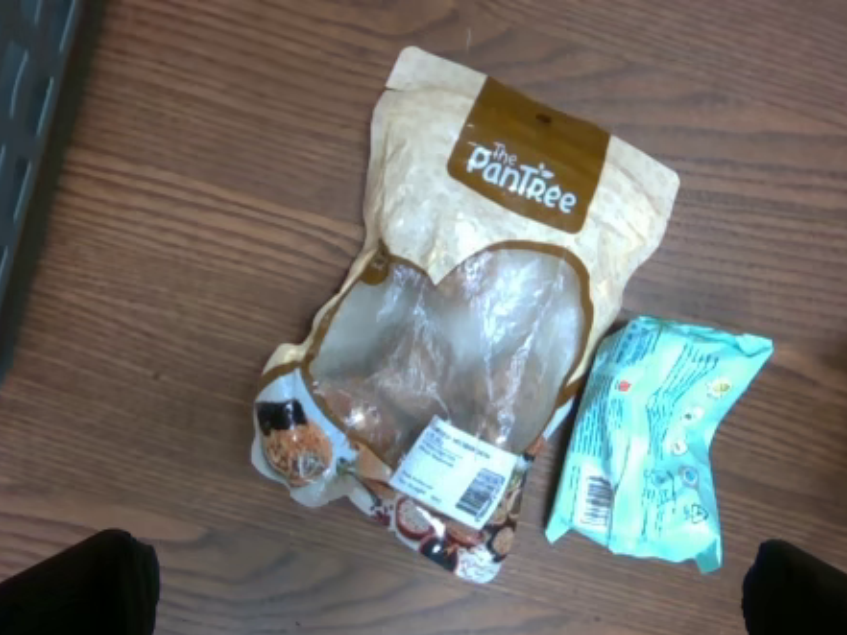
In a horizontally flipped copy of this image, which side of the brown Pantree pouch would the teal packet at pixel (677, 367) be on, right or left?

left

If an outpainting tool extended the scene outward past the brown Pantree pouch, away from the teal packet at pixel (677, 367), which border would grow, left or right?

left

